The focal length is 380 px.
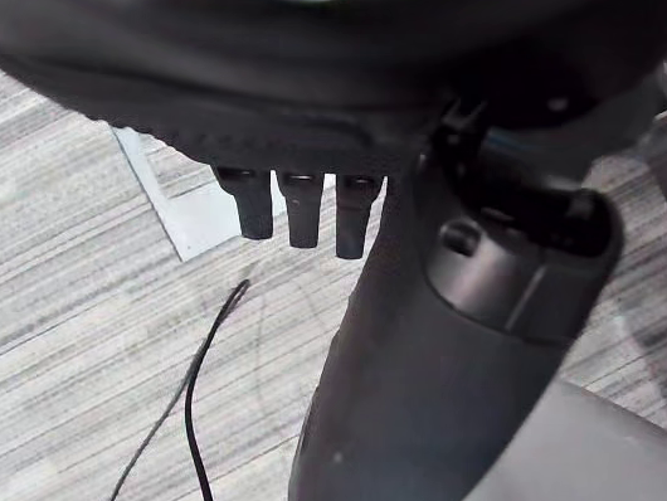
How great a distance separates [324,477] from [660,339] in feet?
2.407

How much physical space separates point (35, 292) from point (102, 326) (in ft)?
0.394

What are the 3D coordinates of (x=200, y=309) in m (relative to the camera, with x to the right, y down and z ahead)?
(-0.214, 0.096, 0.635)

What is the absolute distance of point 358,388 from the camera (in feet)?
0.269

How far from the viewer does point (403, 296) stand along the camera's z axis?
0.065 meters

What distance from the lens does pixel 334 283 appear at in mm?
626

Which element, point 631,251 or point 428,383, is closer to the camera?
point 428,383

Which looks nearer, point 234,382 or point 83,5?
point 83,5

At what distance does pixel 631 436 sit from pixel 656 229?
0.597 meters

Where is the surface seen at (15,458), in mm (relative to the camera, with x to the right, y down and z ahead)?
(-519, 342, 643)

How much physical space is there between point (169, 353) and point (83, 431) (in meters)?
0.188

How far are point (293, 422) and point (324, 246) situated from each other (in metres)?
0.294

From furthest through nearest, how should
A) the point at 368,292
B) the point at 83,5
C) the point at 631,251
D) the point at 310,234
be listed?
the point at 631,251 > the point at 310,234 > the point at 368,292 > the point at 83,5

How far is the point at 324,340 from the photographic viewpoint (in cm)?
62.2

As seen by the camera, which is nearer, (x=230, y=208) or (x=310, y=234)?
(x=310, y=234)

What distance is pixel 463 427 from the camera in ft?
0.210

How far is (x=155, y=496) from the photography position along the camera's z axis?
0.627m

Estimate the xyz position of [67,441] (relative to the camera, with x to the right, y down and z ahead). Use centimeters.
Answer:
(-43.1, 31.1, 63.9)

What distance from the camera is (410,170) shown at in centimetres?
6.5

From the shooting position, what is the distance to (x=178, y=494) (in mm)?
626

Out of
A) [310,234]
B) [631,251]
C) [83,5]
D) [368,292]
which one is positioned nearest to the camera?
[83,5]

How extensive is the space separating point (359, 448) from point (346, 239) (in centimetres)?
10.2

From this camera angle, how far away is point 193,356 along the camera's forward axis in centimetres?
63.3
